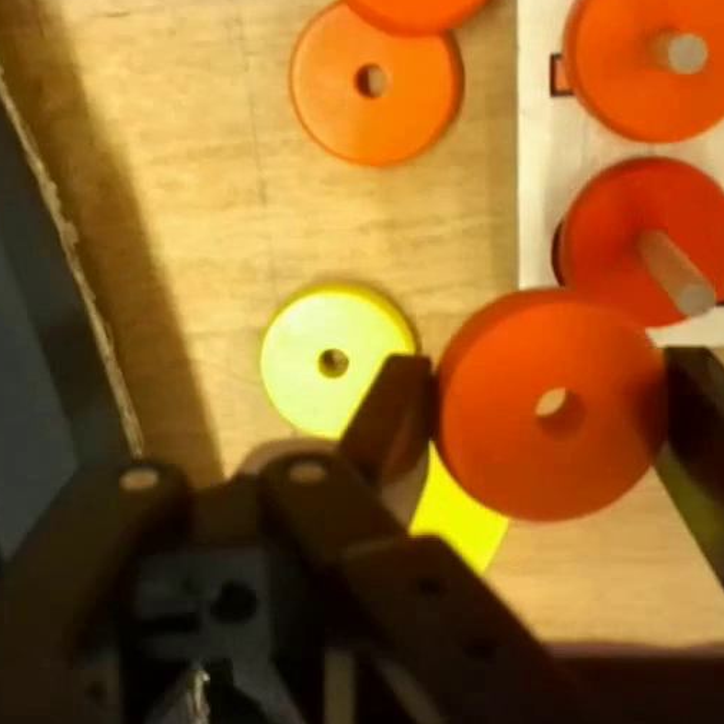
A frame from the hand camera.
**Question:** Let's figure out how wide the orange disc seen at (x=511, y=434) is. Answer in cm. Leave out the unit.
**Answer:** 3.4

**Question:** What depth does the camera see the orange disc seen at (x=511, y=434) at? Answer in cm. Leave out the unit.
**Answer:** 15.7

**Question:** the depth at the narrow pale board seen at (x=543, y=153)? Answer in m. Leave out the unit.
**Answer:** 0.227

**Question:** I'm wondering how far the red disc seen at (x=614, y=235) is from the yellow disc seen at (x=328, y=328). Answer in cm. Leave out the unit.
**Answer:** 6.8

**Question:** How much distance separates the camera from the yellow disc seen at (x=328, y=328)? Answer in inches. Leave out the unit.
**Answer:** 9.6

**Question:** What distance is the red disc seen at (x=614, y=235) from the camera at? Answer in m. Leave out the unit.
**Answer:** 0.220

